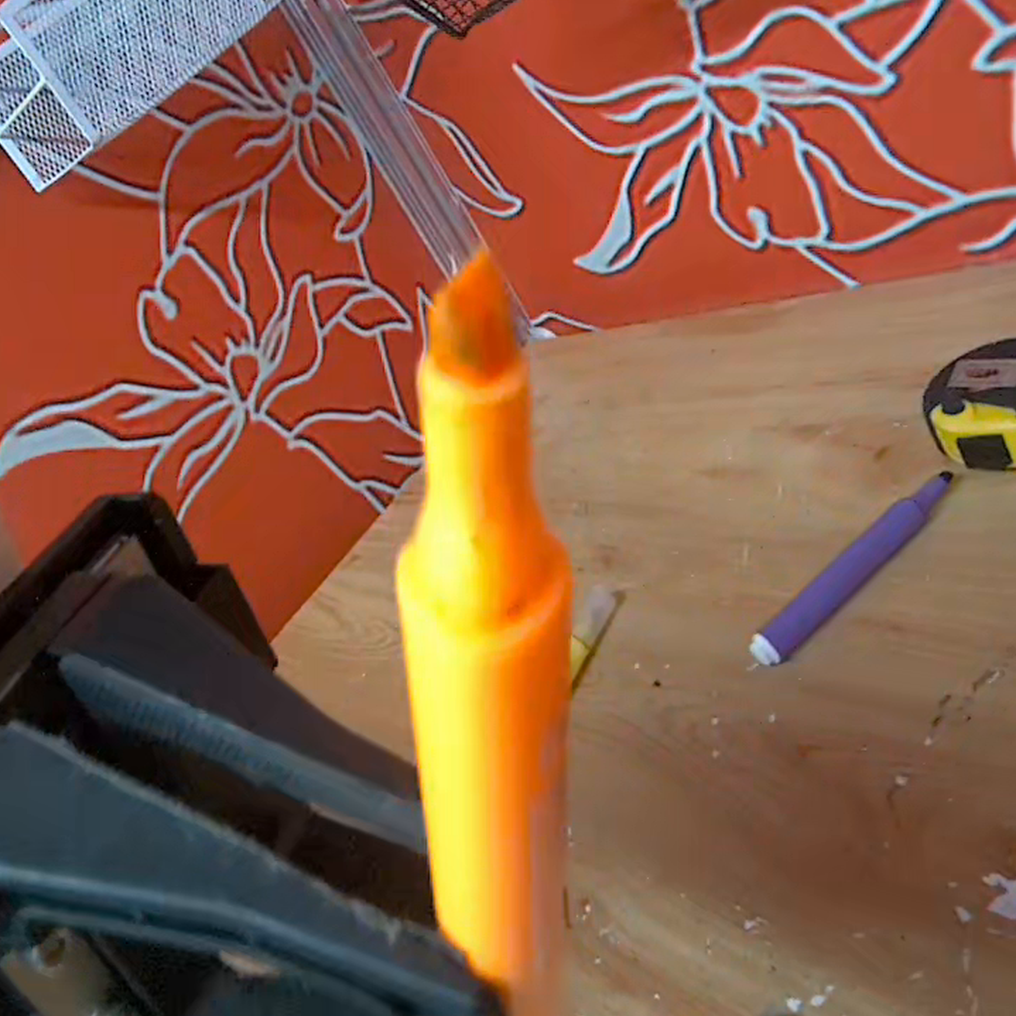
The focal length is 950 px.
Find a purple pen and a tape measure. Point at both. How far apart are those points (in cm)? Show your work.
Purple pen: pixel (903, 522), depth ≈ 44.1 cm
Tape measure: pixel (1006, 403), depth ≈ 42.2 cm
Offset in the image plane ≈ 6.1 cm
Depth offset = 44.1 - 42.2 = 1.9 cm
Straight-line distance = sqrt(offset in the image plane^2 + depth offset^2) = sqrt(6.1^2 + 1.9^2) = 6.4 cm
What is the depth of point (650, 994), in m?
0.358
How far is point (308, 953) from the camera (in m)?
0.112
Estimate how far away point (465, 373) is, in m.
0.064
